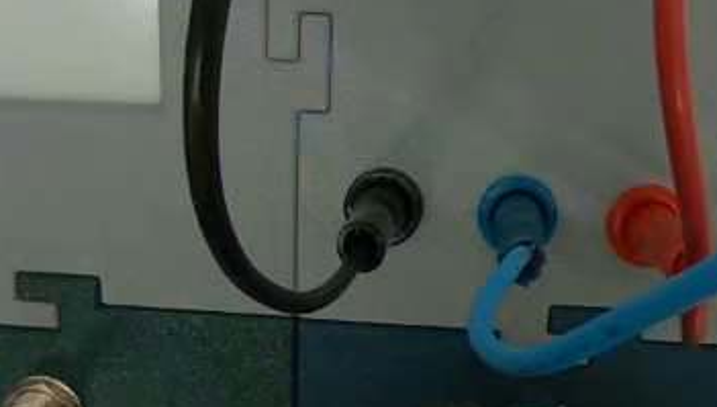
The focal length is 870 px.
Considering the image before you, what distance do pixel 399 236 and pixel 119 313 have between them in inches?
2.19

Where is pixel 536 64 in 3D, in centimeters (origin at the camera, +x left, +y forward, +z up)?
(-3.0, 14.7, 2.3)

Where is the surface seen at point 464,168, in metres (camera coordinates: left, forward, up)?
(-0.019, 0.151, 0.006)

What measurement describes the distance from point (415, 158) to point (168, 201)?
0.149 feet

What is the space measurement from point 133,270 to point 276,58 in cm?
4.7

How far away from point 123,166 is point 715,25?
0.105 metres

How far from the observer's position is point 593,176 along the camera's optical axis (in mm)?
148

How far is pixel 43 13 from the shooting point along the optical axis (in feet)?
0.516

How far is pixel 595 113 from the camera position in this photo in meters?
0.147

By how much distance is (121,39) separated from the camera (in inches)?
6.15

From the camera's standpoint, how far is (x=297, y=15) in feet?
0.495

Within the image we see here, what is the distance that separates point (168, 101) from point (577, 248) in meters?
0.076

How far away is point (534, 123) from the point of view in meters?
0.148

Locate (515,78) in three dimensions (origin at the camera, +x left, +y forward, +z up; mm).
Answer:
(-27, 148, 21)

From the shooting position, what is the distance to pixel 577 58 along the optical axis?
5.74 inches

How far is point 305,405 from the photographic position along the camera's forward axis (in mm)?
162

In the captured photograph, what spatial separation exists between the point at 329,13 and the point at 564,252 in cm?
5.7

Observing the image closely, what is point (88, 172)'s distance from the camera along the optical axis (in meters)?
0.160
